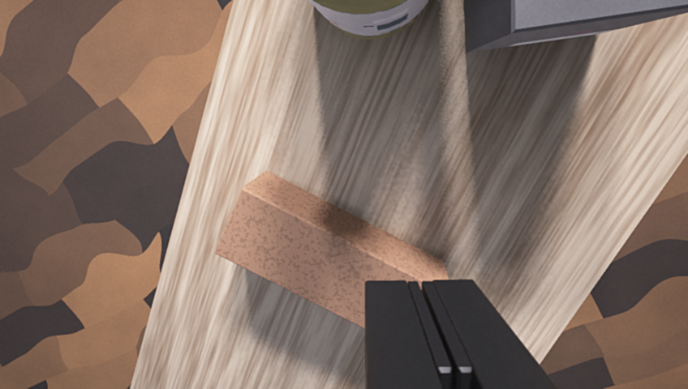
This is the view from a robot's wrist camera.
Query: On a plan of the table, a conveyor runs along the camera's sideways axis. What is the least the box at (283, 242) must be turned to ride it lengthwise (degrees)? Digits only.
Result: 26
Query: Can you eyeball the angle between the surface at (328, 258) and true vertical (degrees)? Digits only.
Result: 90
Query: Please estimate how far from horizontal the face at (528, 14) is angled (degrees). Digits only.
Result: 0
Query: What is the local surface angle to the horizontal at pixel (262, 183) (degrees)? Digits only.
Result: 90
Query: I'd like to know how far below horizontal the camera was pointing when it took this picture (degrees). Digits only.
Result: 72
